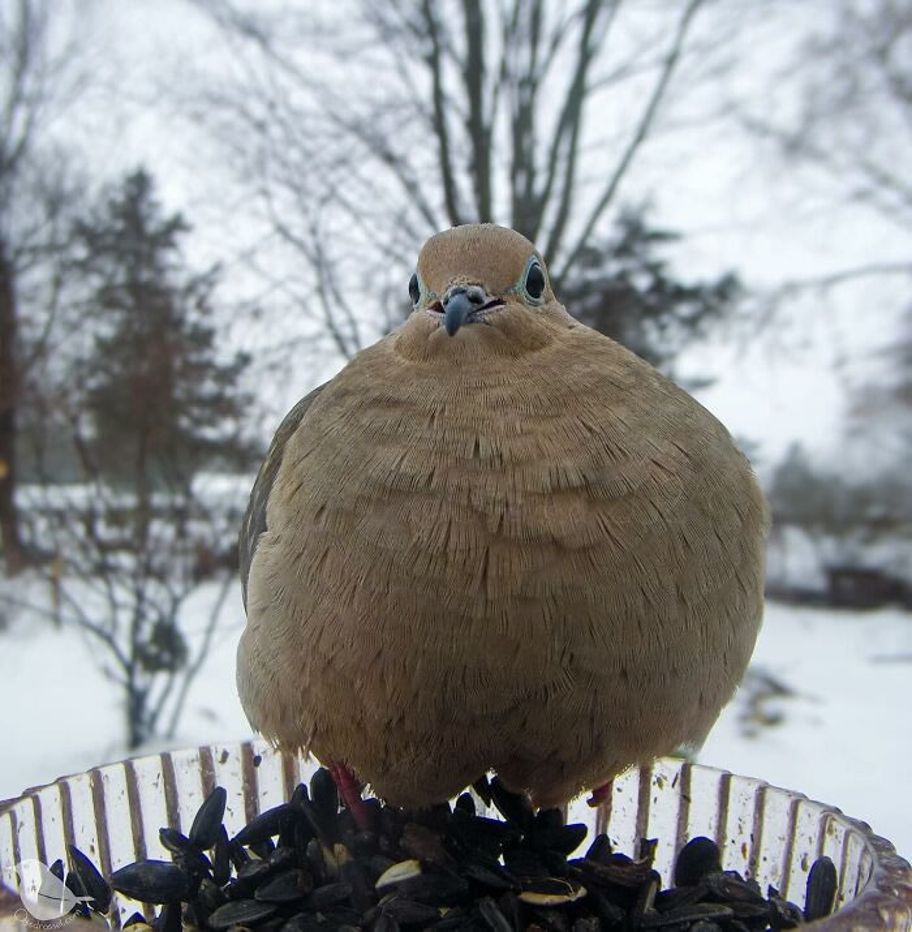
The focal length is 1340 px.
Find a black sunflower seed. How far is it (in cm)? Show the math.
Pixel: (151, 881)
Endpoints: (111, 879), (188, 887)
Size in pixels = sqrt((188 - 111)^2 + (887 - 879)^2) = 77 px
Actual size: about 1.1 cm
Depth = focal length * actual size / size in pixels = 1340 * 1.1 / 77 = 19.1 cm
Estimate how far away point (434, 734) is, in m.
0.18
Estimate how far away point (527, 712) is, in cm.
17.8
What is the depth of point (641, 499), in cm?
18.1
